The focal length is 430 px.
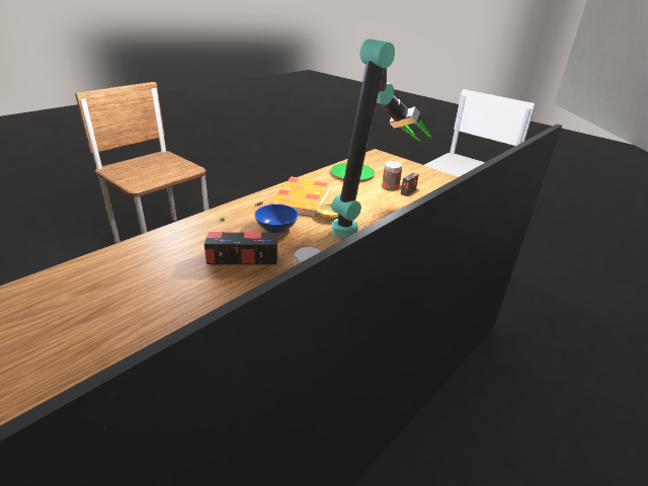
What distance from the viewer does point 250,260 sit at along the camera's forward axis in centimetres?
123.8

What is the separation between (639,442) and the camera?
5.140 feet

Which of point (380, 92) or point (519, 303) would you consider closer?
point (380, 92)

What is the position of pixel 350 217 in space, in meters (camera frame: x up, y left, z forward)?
(0.081, -0.084, 1.356)

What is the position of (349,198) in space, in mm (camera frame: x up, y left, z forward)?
(137, -80, 1338)

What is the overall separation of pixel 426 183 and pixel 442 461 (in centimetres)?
104.2

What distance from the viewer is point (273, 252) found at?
1.23 m

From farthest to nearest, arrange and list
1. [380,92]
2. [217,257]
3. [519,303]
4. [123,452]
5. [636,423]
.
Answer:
1. [519,303]
2. [636,423]
3. [380,92]
4. [217,257]
5. [123,452]

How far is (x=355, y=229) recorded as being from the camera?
139.0 cm

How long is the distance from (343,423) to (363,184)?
0.96 meters

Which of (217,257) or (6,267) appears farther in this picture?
(6,267)

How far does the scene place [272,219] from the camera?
1461mm

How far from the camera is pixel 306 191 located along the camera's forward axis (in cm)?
162.0

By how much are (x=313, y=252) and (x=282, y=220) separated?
25.7 centimetres

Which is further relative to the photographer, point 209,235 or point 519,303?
point 519,303

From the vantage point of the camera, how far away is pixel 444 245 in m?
1.15

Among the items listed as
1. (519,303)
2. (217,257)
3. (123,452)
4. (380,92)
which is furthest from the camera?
(519,303)

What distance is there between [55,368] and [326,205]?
939mm

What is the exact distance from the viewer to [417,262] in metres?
1.06

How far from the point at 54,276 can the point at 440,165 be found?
206.3 centimetres

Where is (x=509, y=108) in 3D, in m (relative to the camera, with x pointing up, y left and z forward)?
(0.747, -1.035, 2.404)

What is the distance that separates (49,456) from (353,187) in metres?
1.01

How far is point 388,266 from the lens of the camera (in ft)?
3.11
